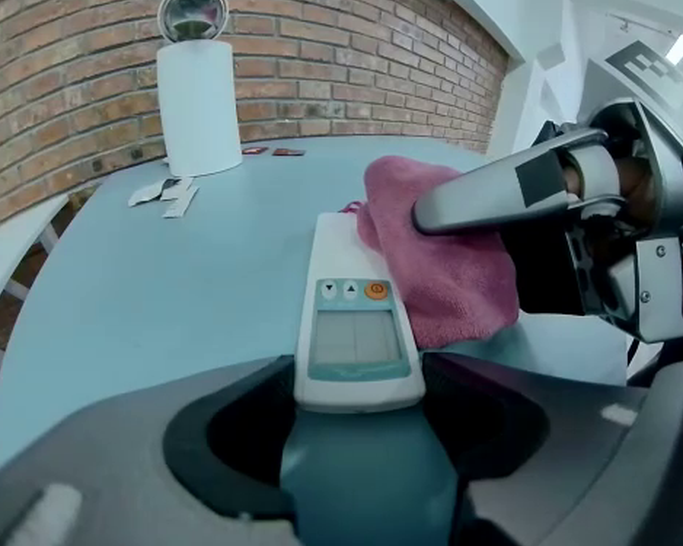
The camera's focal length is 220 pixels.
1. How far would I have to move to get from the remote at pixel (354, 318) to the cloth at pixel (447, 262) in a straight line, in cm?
About 5.6cm
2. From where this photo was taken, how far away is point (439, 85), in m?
About 0.737m
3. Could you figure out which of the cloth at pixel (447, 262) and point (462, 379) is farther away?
The cloth at pixel (447, 262)
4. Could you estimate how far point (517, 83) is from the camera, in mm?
About 884mm
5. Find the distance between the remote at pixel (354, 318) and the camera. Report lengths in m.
About 0.114m
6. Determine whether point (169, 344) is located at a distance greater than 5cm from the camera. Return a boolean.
True
